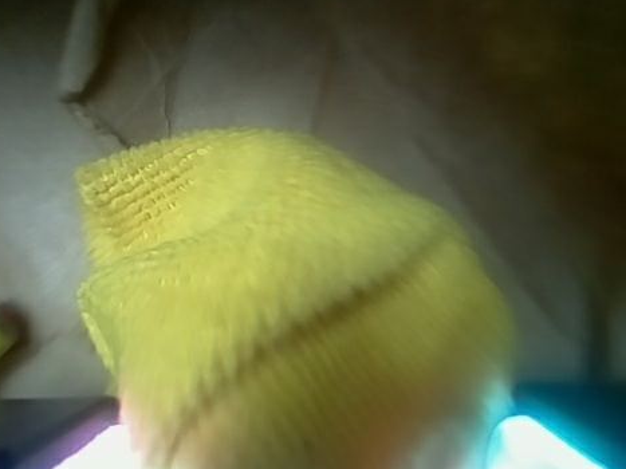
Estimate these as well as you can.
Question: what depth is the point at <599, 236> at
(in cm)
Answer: 8.6 cm

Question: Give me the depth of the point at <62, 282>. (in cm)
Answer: 8.1 cm

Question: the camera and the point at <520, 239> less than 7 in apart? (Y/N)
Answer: Y

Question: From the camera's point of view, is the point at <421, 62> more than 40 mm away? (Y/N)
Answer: Y

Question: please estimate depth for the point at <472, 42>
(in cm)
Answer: 9.0 cm

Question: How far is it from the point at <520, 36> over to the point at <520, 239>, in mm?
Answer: 41 mm

